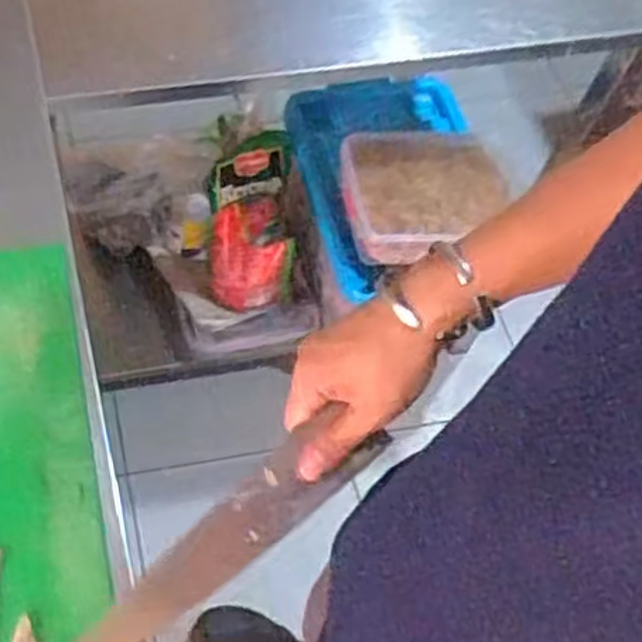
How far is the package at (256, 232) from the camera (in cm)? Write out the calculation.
Opposite edges: (253, 136), (252, 311)
True span ≈ 29.8 cm
Span in pixels = √((253 - 252)² + (311 - 136)²) = 175 px
Focal length ≈ 870 px
Depth = focal length × true span / span in pixels = 870 × 29.8 / 175 = 148.1 cm
